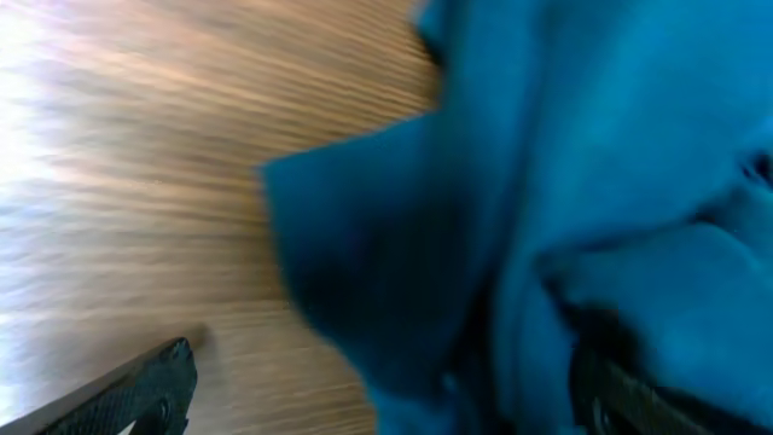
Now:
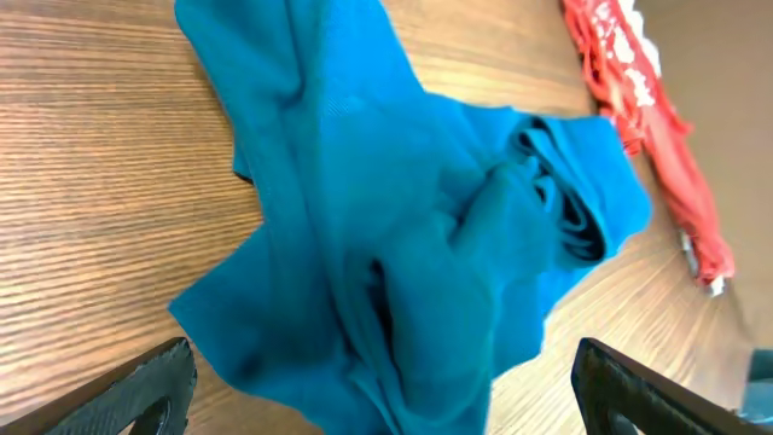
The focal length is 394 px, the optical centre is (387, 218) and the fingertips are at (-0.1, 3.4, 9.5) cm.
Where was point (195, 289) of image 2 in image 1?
[298, 160]
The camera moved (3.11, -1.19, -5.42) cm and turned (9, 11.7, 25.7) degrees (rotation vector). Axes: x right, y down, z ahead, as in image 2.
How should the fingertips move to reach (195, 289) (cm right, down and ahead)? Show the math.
In image 1: (298, 160)
Lens distortion: small, but the point shifts too little to triangulate reliably
Depth by eye ~ 15.8 cm
Right of the camera = (x - centre x) * depth / focal length = (195 - 387) * 15.8 / 394 = -7.7 cm
Down from the camera = (y - centre y) * depth / focal length = (289 - 218) * 15.8 / 394 = 2.8 cm
Offset = (right, down, depth) - fingertips = (-7.7, 2.8, 15.8) - (-0.1, 3.4, 9.5) = (-7.6, -0.6, 6.3) cm
Between the fingers? no
